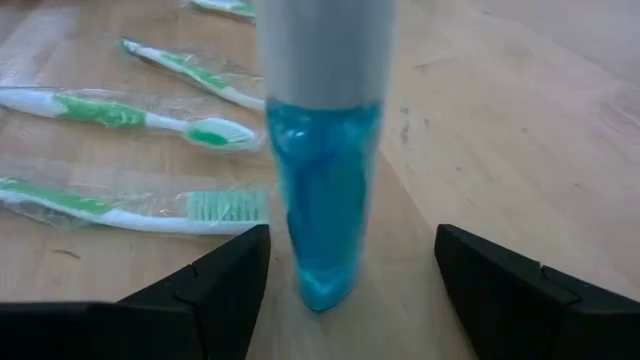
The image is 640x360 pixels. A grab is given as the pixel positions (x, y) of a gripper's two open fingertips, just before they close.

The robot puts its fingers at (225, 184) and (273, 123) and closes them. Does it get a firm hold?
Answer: No

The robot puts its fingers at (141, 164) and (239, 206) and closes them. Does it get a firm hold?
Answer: No

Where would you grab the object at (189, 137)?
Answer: [[203, 171], [242, 120]]

